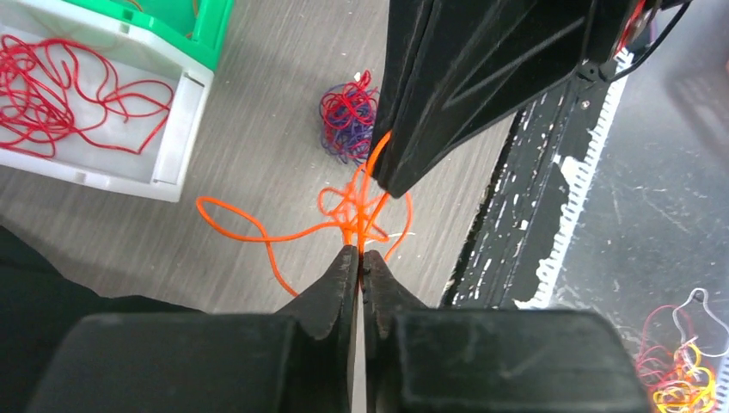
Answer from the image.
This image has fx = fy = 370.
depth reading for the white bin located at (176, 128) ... 12 in
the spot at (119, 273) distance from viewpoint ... 13 in
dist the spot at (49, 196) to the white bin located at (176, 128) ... 5 in
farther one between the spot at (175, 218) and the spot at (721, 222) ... the spot at (721, 222)
